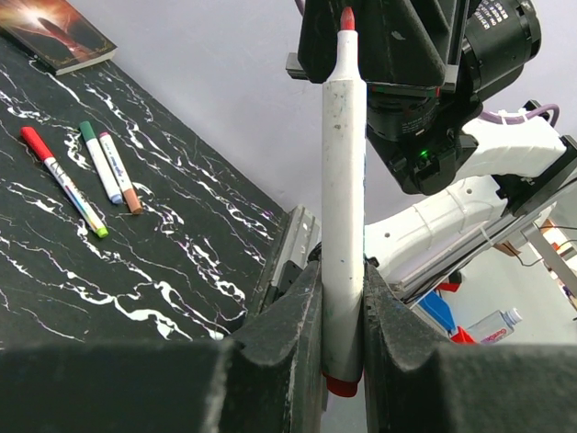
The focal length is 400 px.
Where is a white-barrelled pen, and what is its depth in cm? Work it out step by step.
Location: (343, 86)
Endpoints: (322, 201), (363, 202)
Size in the image = √((363 − 322)² + (202 − 201)²) = 41 px
Physical size ≈ 1.1 cm
Distance = focal length × physical size ÷ size in the image = 400 × 1.1 ÷ 41 = 10.7 cm
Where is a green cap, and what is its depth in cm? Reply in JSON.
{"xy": [86, 129], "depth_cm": 47.7}
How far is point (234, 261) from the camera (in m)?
0.55
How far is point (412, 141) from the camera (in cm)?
30.5
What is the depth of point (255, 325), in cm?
8.9
